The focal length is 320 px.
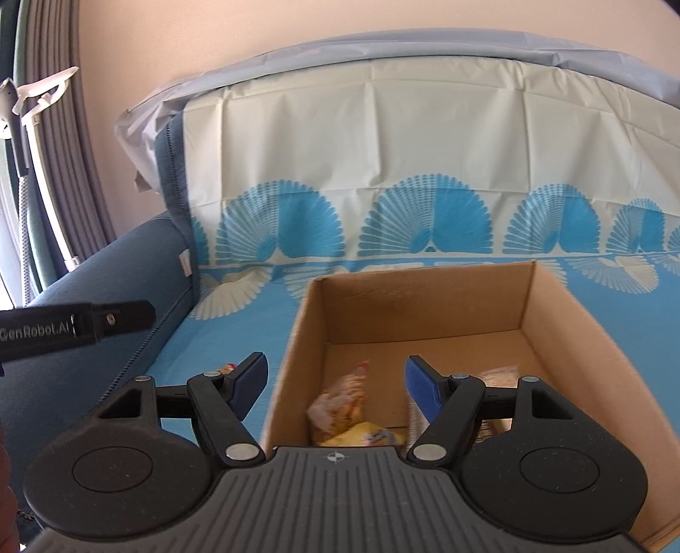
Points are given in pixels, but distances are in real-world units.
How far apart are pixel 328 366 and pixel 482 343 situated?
199 millimetres

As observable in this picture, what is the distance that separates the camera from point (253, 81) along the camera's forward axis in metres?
0.548

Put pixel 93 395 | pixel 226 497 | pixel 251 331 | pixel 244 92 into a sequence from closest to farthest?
pixel 226 497 → pixel 93 395 → pixel 251 331 → pixel 244 92

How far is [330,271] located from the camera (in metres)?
0.619

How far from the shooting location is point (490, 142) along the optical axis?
0.530 meters

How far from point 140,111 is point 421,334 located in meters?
0.837

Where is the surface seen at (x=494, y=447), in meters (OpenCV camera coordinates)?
(0.033, 0.034, 0.054)

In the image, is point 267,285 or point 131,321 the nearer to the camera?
point 131,321

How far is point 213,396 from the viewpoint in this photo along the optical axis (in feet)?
0.259

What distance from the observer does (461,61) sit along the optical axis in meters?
0.493

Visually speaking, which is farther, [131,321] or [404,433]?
[404,433]

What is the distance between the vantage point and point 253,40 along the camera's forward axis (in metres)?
0.610

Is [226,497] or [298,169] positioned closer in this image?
[226,497]

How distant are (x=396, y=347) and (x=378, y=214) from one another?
0.937ft

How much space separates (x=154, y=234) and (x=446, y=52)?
2.304 feet

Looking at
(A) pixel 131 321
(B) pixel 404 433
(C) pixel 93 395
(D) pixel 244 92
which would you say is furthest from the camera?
(D) pixel 244 92

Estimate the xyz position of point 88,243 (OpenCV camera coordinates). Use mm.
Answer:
(-788, -134, 780)

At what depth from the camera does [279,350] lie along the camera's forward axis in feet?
1.499

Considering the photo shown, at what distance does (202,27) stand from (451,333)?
931mm

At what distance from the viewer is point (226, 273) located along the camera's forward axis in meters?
0.634

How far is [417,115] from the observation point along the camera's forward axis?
0.532m

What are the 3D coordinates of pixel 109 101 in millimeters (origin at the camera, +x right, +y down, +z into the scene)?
(-713, -575, 680)

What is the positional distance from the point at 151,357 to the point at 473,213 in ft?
2.127
